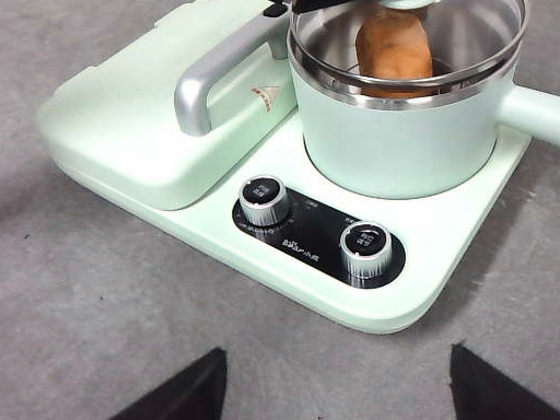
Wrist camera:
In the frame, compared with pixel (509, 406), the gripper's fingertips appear higher.
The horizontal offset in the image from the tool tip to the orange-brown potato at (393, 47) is 3.7 cm to the right.
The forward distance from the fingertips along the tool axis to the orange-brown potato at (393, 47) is 25.1 cm.
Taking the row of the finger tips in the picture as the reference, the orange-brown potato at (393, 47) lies above it.
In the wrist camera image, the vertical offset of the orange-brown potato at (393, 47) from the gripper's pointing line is 7.5 cm up.
